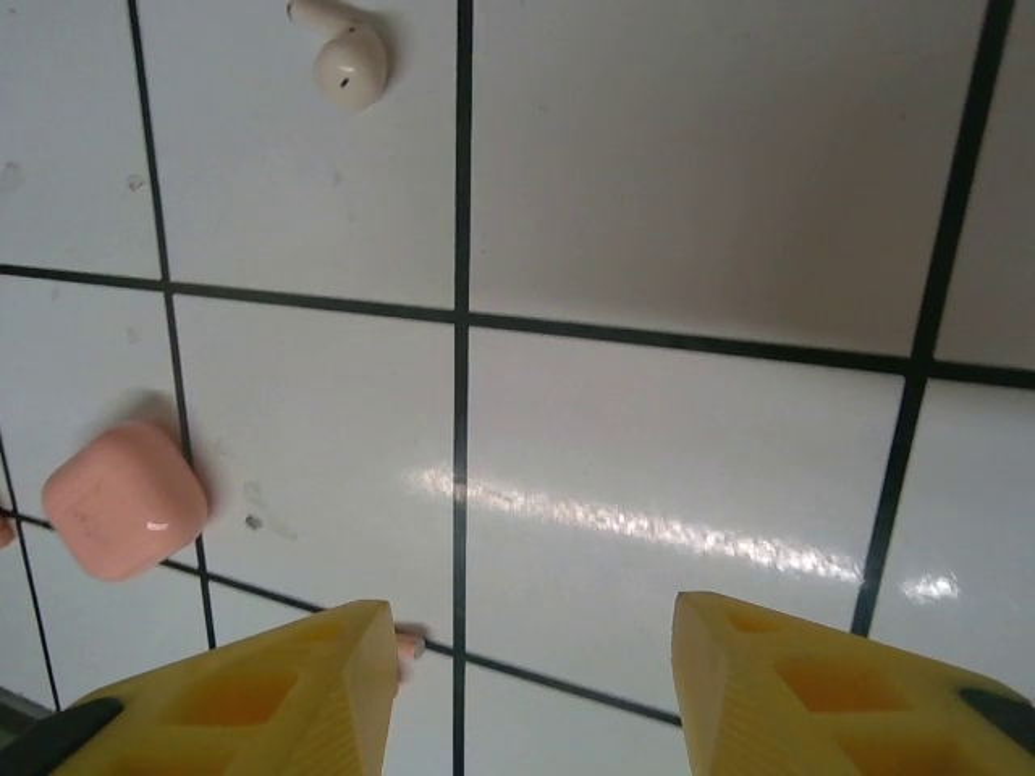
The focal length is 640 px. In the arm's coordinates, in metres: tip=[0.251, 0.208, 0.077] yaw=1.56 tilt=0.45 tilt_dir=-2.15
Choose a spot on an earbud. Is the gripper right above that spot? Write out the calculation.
Earbud: at (350, 68)
Spot straight below the gripper: (634, 479)
Offset right in the picture ≈ -0.064 m
Offset up in the picture ≈ 0.095 m
Picture right, in the arm's axes = (cos(yaw), sin(yaw)) = (cos(1.56), sin(1.56)) = (0.011, 1.000)
Picture up, in the arm's axes = (-sin(yaw), cos(yaw)) = (-1.000, 0.011)
Move = offset right · picture right + offset up · picture up = -0.064 · (0.011, 1.000) + 0.095 · (-1.000, 0.011) = (-0.096, -0.063) m
Goal = tip + move = (0.251, 0.208) + (-0.096, -0.063) = (0.155, 0.145) m
Length of the move = √((-0.096)² + (-0.063)²) = 0.115 m
Lined up (within 0.02 m)? 0.115 ≥ 0.02, so no
